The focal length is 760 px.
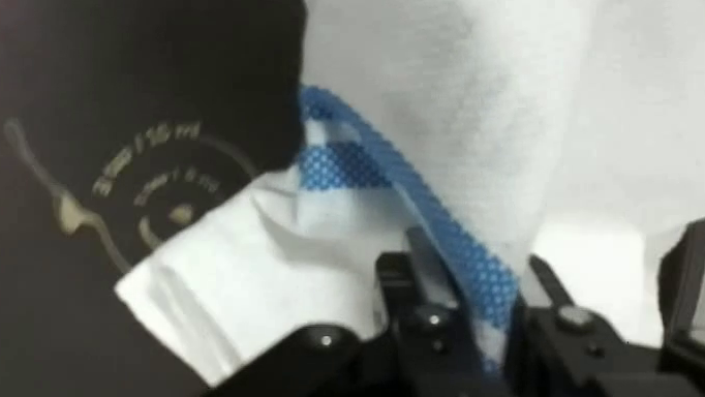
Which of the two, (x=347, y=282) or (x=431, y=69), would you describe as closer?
(x=431, y=69)

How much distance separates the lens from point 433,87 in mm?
158

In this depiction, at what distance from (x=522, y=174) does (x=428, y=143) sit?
0.021m

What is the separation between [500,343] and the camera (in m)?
0.148

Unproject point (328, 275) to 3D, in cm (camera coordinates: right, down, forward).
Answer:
(-0.6, 1.9, 18.9)

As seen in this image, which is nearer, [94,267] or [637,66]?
[637,66]

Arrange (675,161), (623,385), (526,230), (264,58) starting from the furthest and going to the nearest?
1. (264,58)
2. (675,161)
3. (526,230)
4. (623,385)

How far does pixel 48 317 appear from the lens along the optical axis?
0.836 ft

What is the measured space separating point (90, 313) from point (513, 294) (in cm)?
16.7

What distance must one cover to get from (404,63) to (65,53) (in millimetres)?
130

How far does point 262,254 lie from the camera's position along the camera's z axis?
7.56 inches

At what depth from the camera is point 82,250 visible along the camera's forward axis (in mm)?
253

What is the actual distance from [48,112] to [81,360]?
8.6cm

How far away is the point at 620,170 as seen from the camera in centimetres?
17.6

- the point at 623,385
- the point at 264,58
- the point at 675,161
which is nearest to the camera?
the point at 623,385

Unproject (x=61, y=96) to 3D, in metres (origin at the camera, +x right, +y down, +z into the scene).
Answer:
(-0.094, -0.033, 0.241)

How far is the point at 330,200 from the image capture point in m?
0.180

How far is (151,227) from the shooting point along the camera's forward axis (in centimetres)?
25.3

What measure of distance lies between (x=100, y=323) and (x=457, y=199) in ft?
0.507

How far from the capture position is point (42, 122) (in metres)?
0.242

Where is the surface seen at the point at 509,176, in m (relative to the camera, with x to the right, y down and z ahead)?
(0.031, -0.004, 0.152)

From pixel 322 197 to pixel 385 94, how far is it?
0.100ft
